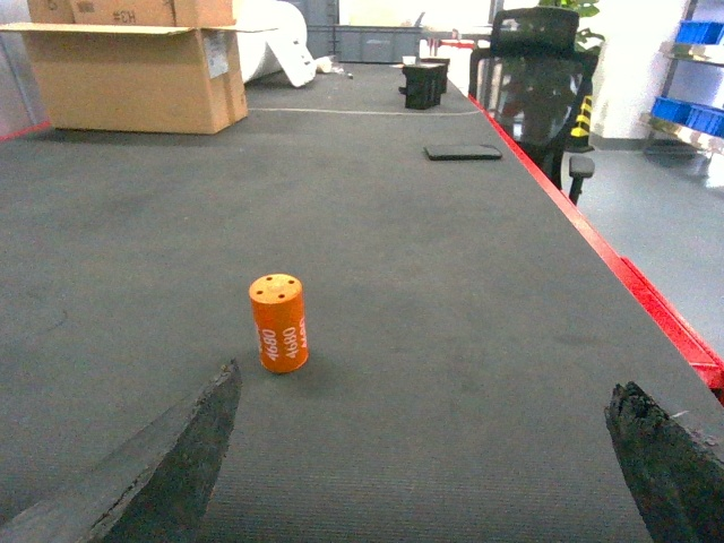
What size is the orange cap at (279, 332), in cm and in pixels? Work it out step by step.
Real span ≈ 9.1 cm
Edge pixels: (274, 274), (283, 373)
Span in pixels = sqrt((283 - 274)^2 + (373 - 274)^2) = 99 px
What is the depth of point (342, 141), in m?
1.15
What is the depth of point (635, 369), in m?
0.43
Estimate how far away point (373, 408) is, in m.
0.38
